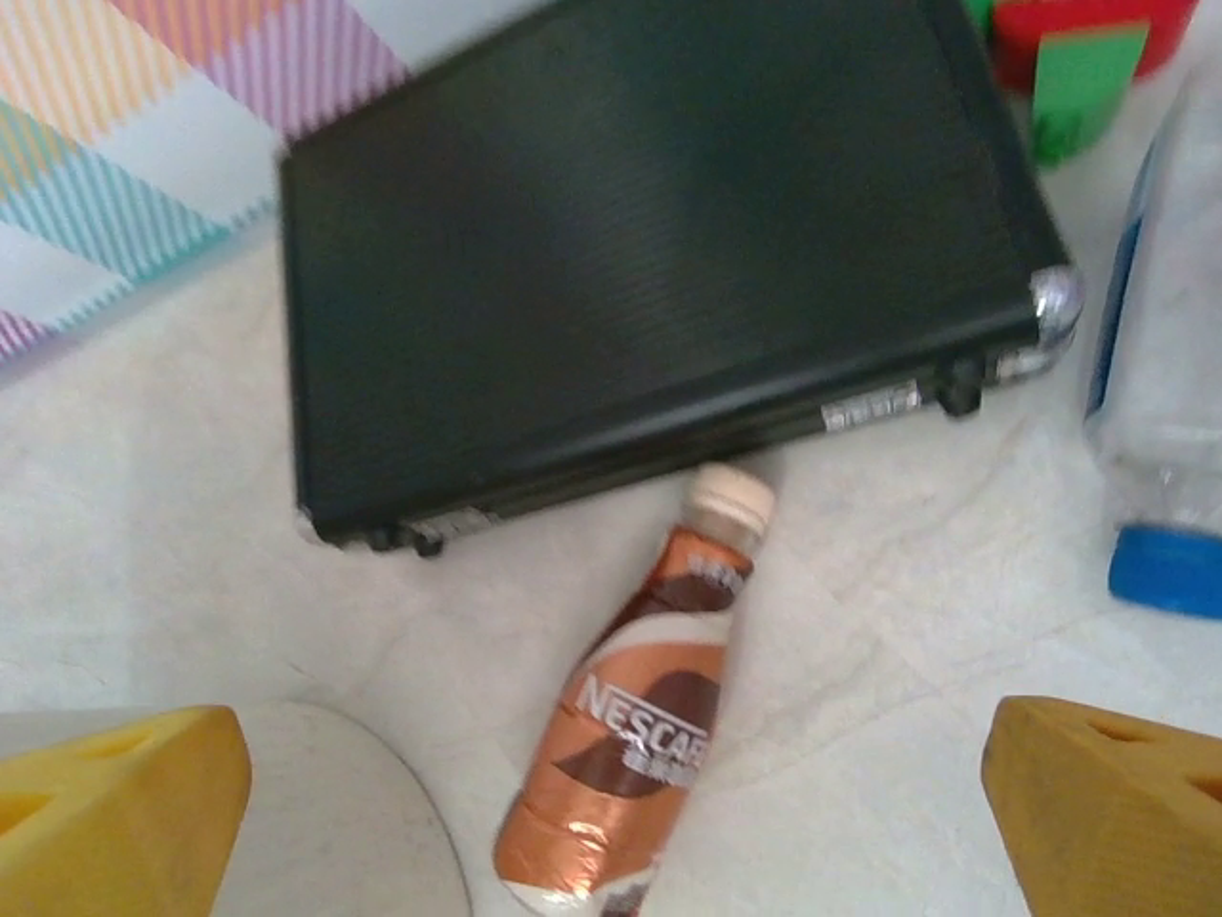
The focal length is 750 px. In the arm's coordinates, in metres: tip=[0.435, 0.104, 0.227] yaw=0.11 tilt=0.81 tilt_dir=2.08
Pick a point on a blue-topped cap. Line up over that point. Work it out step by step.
Blue-topped cap: pixel (1165, 568)
Going straight down, the gripper lands at: (828, 693)
Error right in the picture ~ 0.102 m
Error up in the picture ~ 0.036 m
Picture right, in the arm's axes = (cos(yaw), sin(yaw)) = (cos(0.11), sin(0.11)) = (0.994, 0.110)
Picture up, in the arm's axes = (-sin(yaw), cos(yaw)) = (-0.110, 0.994)
Move = error right * picture right + error up * picture up = 0.102 * (0.994, 0.110) + 0.036 * (-0.110, 0.994) = (0.097, 0.047) m
New position = tip + move = (0.435, 0.104) + (0.097, 0.047) = (0.532, 0.151) m
Length of the move = sqrt(0.097**2 + 0.047**2) = 0.108 m
Already lined up (within 0.02 m)? 0.108 >= 0.02, so no
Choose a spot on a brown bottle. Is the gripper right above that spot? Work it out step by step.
Brown bottle: pixel (621, 753)
Going straight down, the gripper lands at: (828, 693)
Error right in the picture ~ -0.060 m
Error up in the picture ~ -0.016 m
Picture right, in the arm's axes = (cos(yaw), sin(yaw)) = (cos(0.11), sin(0.11)) = (0.994, 0.110)
Picture up, in the arm's axes = (-sin(yaw), cos(yaw)) = (-0.110, 0.994)
Move = error right * picture right + error up * picture up = -0.060 * (0.994, 0.110) + (-0.016) * (-0.110, 0.994) = (-0.058, -0.023) m
New position = tip + move = (0.435, 0.104) + (-0.058, -0.023) = (0.377, 0.081) m
Length of the move = sqrt((-0.058)**2 + (-0.023)**2) = 0.062 m
Lined up (within 0.02 m)? 0.062 >= 0.02, so no
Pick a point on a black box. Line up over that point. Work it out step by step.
Black box: pixel (652, 237)
Going straight down, the gripper lands at: (828, 693)
Error right in the picture ~ -0.039 m
Error up in the picture ~ 0.158 m
Picture right, in the arm's axes = (cos(yaw), sin(yaw)) = (cos(0.11), sin(0.11)) = (0.994, 0.110)
Picture up, in the arm's axes = (-sin(yaw), cos(yaw)) = (-0.110, 0.994)
Move = error right * picture right + error up * picture up = -0.039 * (0.994, 0.110) + 0.158 * (-0.110, 0.994) = (-0.056, 0.153) m
New position = tip + move = (0.435, 0.104) + (-0.056, 0.153) = (0.379, 0.257) m
Length of the move = sqrt((-0.056)**2 + 0.153**2) = 0.163 m
Already lined up (within 0.02 m)? 0.163 >= 0.02, so no
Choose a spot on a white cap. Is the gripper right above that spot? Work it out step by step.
White cap: pixel (728, 491)
Going straight down, the gripper lands at: (828, 693)
Error right in the picture ~ -0.026 m
Error up in the picture ~ 0.072 m
Picture right, in the arm's axes = (cos(yaw), sin(yaw)) = (cos(0.11), sin(0.11)) = (0.994, 0.110)
Picture up, in the arm's axes = (-sin(yaw), cos(yaw)) = (-0.110, 0.994)
Move = error right * picture right + error up * picture up = -0.026 * (0.994, 0.110) + 0.072 * (-0.110, 0.994) = (-0.034, 0.069) m
New position = tip + move = (0.435, 0.104) + (-0.034, 0.069) = (0.401, 0.173) m
Length of the move = sqrt((-0.034)**2 + 0.069**2) = 0.077 m
Lined up (within 0.02 m)? 0.077 >= 0.02, so no
